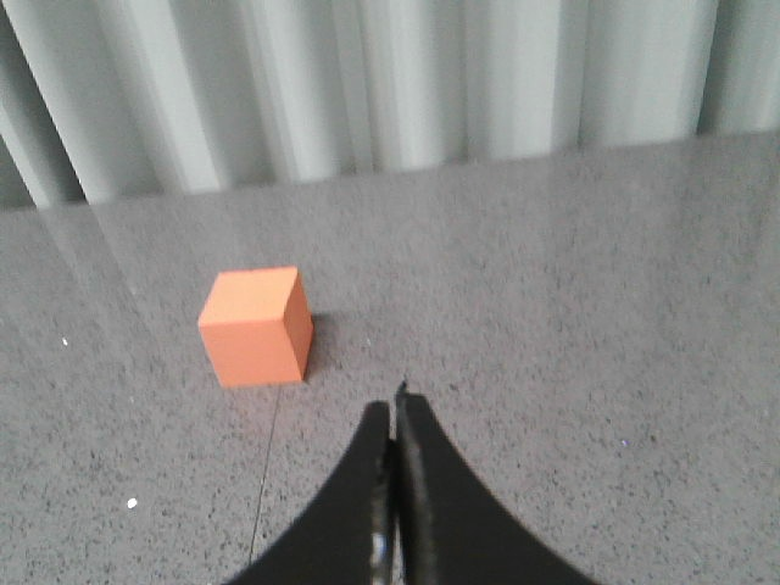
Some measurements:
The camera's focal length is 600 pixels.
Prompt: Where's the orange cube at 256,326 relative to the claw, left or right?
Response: Looks like left.

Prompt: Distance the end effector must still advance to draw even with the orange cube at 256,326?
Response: I'd say 26.8 cm.

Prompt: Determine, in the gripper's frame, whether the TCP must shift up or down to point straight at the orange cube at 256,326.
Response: Shift down.

